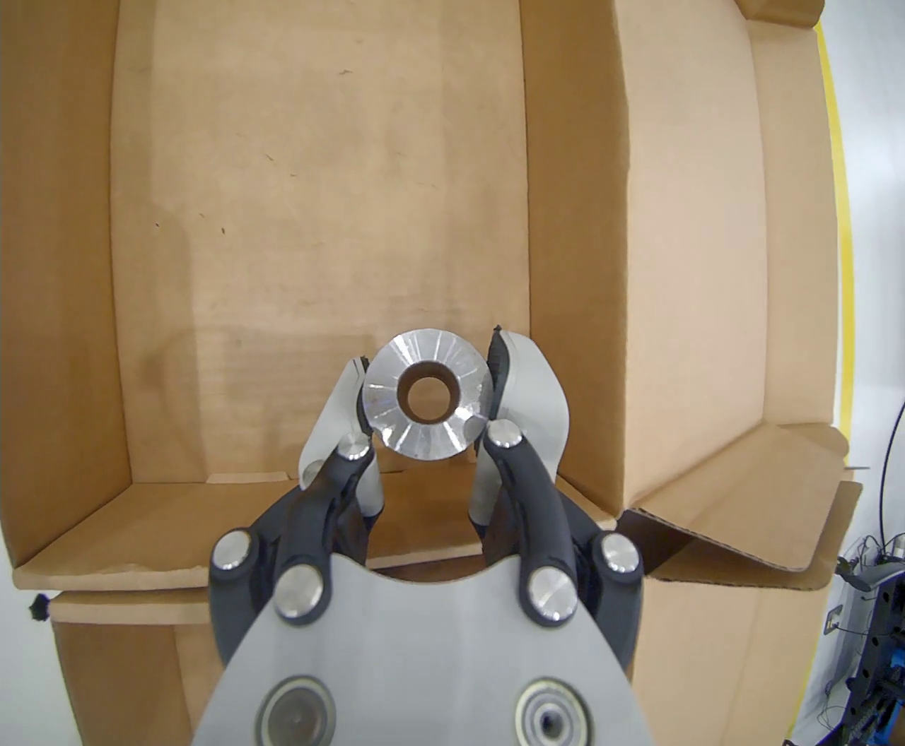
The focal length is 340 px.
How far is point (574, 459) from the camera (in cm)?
15.3
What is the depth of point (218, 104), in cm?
15.1
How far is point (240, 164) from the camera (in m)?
0.155
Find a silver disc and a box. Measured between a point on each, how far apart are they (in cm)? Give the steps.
Silver disc: at (422, 353), depth ≈ 11.0 cm
Box: at (237, 195), depth ≈ 15.6 cm
Difference in the image plane ≈ 11.8 cm
Depth difference = 15.6 − 11.0 = 4.6 cm
Total distance = √(difference in the image plane² + depth difference²) = √(11.8² + 4.6²) = 12.7 cm
